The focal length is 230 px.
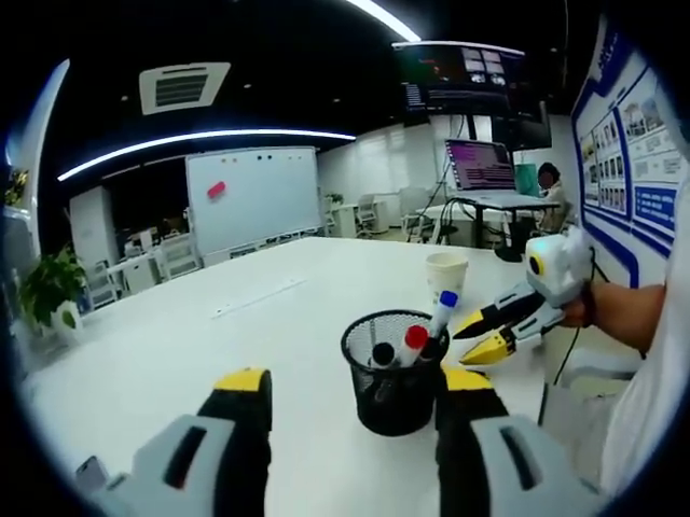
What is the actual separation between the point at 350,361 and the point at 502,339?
6.79 inches

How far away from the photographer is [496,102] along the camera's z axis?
0.586m

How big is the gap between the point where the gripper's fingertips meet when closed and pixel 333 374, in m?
0.171

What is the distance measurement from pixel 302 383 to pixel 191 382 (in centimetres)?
18.1

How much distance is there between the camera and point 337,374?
0.873 feet

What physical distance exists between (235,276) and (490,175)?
1074 millimetres

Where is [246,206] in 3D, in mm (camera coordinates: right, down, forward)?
(-646, -340, 1231)

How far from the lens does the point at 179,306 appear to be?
0.513 m

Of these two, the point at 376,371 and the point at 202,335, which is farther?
the point at 202,335

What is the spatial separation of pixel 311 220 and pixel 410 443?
59.86 inches

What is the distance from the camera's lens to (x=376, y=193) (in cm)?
537.9

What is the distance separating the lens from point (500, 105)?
1.916ft

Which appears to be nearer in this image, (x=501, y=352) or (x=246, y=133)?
(x=501, y=352)

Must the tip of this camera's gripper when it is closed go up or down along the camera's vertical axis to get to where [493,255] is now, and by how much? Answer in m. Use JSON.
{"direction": "up", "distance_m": 0.072}

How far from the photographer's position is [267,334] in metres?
0.371

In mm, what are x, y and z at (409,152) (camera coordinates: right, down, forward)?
(1271, -2514, 4634)

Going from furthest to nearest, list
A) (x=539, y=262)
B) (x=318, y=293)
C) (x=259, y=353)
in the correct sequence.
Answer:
1. (x=318, y=293)
2. (x=259, y=353)
3. (x=539, y=262)

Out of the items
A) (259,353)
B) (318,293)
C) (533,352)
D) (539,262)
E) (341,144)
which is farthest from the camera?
(341,144)

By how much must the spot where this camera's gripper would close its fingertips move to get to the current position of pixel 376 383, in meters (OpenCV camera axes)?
(0.019, 0.037, 0.022)

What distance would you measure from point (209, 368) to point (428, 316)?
0.325m

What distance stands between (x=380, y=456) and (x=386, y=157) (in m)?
5.597

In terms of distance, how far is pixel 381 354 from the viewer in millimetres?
133

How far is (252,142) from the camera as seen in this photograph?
4448mm

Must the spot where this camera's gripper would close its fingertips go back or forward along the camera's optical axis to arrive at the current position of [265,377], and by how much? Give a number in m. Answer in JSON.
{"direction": "back", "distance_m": 0.041}

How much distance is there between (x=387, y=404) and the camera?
15.2 cm

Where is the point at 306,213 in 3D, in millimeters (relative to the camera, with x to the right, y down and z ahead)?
(-325, -339, 1531)
